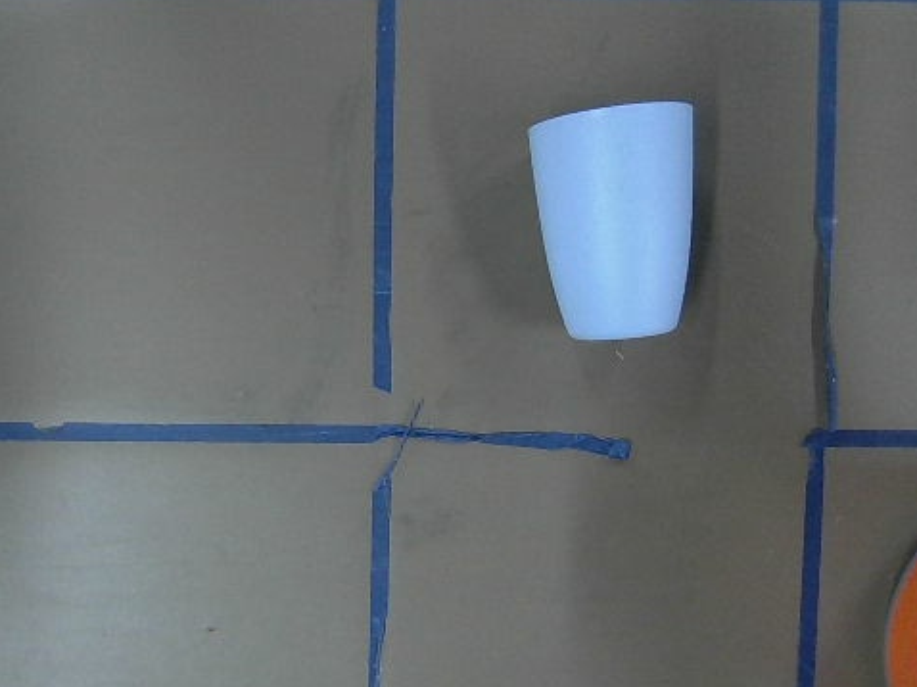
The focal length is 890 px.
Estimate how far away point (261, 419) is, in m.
0.48
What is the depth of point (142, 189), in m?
0.48
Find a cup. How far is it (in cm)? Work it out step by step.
Pixel: (612, 165)
Endpoints: (611, 106), (611, 338)
Apparent span = 338 - 106 = 232 px
True span ~ 10.7 cm
Depth = focal length * true span / apparent span = 890 * 10.7 / 232 = 41.0 cm
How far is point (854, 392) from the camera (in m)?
0.48
